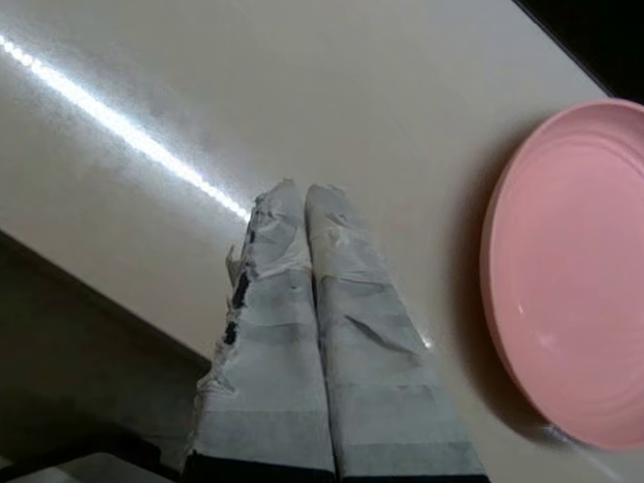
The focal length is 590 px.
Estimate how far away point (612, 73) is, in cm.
38.0
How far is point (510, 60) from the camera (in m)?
0.347
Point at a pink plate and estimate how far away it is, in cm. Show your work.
Pixel: (608, 251)
Endpoints: (607, 99), (607, 448)
Span in pixels = 448 − 99 = 349 px
Physical span ≈ 20.2 cm
Distance = focal length × physical span ÷ span in pixels = 590 × 20.2 ÷ 349 = 34.1 cm
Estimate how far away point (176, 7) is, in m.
0.273
